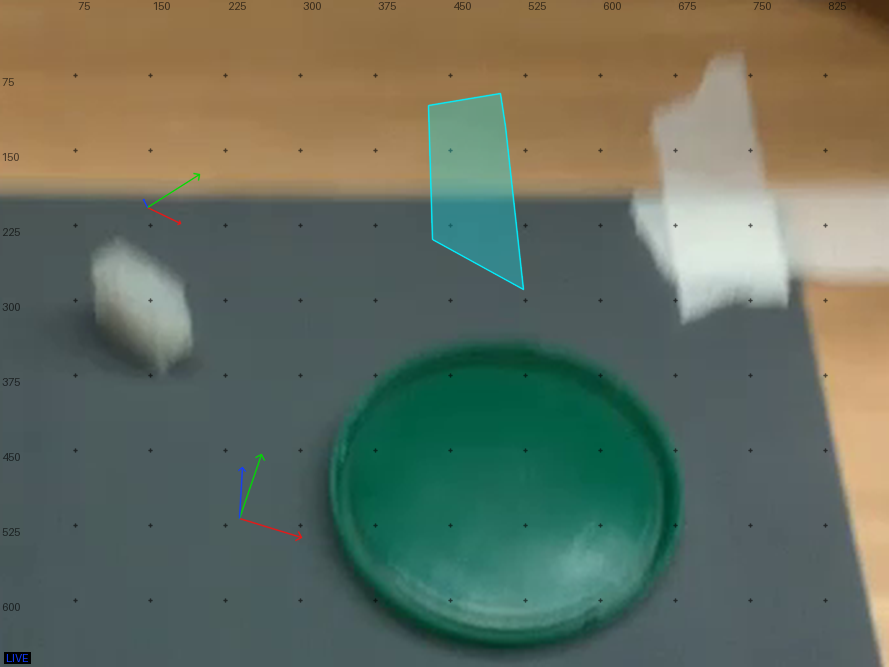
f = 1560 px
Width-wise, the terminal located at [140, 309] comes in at 1.3 inches.
